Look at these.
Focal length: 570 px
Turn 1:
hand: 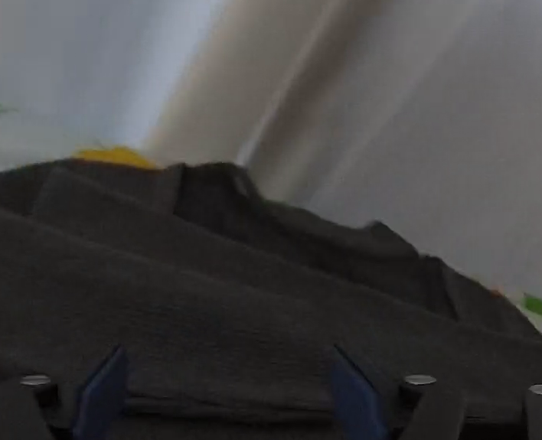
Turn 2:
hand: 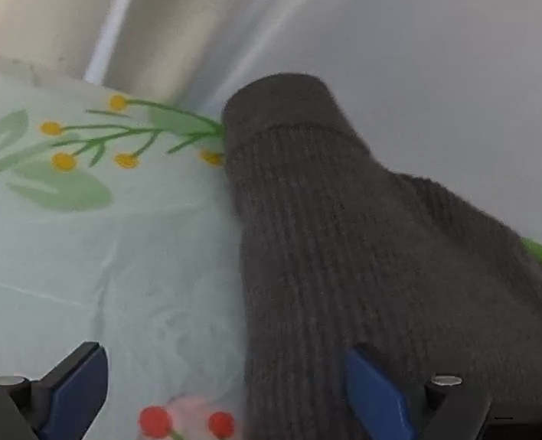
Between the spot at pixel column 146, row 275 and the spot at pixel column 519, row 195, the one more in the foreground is the spot at pixel column 146, row 275.
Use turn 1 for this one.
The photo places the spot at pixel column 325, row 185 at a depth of 45.2 cm.
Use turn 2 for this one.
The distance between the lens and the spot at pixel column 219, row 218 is 25.4 cm.
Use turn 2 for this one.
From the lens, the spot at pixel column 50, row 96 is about 25.4 cm away.
